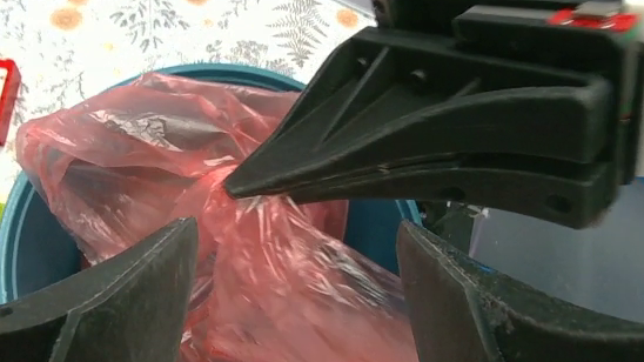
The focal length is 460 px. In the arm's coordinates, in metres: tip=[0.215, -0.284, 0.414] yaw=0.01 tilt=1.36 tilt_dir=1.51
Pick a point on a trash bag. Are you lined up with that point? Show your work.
Trash bag: pixel (299, 359)
Spot straight below the gripper: (273, 259)
Error right in the image ~ 0.016 m
Error up in the image ~ -0.034 m
Image right, in the arm's axes = (cos(yaw), sin(yaw)) = (cos(0.01), sin(0.01)) = (1.000, 0.010)
Image up, in the arm's axes = (-sin(yaw), cos(yaw)) = (-0.010, 1.000)
Move = error right * image right + error up * image up = 0.016 * (1.000, 0.010) + (-0.034) * (-0.010, 1.000) = (0.016, -0.034) m
New position = tip + move = (0.215, -0.284) + (0.016, -0.034) = (0.231, -0.318) m
Distance to move = sqrt(0.016**2 + (-0.034)**2) = 0.038 m
Lined up (within 0.02 m)? 0.038 >= 0.02, so no
